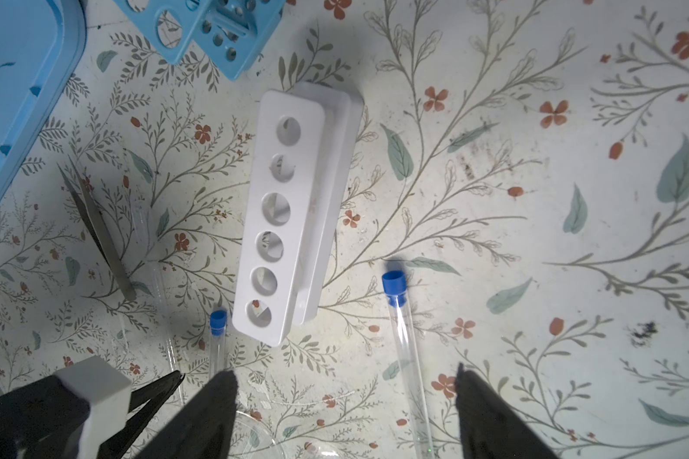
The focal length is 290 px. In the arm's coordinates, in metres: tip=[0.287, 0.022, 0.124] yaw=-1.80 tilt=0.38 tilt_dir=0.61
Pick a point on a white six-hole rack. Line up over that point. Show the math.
White six-hole rack: pixel (296, 217)
Spot straight below the gripper: (390, 259)
Gap right in the image ~ -0.045 m
Gap up in the image ~ 0.036 m
Image right, in the arm's axes = (cos(yaw), sin(yaw)) = (cos(-1.80), sin(-1.80)) = (-0.227, -0.974)
Image up, in the arm's axes = (-sin(yaw), cos(yaw)) = (0.974, -0.227)
Move = gap right * image right + gap up * image up = -0.045 * (-0.227, -0.974) + 0.036 * (0.974, -0.227) = (0.045, 0.036) m
Goal = tip + move = (0.287, 0.022) + (0.045, 0.036) = (0.332, 0.058) m
Length of the move = sqrt(0.045**2 + 0.036**2) = 0.058 m
Lined up before the move (within 0.02 m)? 0.058 >= 0.02, so no
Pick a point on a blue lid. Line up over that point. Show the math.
Blue lid: pixel (2, 100)
Spot straight below the gripper: (390, 259)
Gap right in the image ~ -0.345 m
Gap up in the image ~ 0.111 m
Image right, in the arm's axes = (cos(yaw), sin(yaw)) = (cos(-1.80), sin(-1.80)) = (-0.227, -0.974)
Image up, in the arm's axes = (-sin(yaw), cos(yaw)) = (0.974, -0.227)
Move = gap right * image right + gap up * image up = -0.345 * (-0.227, -0.974) + 0.111 * (0.974, -0.227) = (0.186, 0.311) m
Goal = tip + move = (0.287, 0.022) + (0.186, 0.311) = (0.473, 0.333) m
Length of the move = sqrt(0.186**2 + 0.311**2) = 0.362 m
Lined up before the move (within 0.02 m)? 0.362 >= 0.02, so no
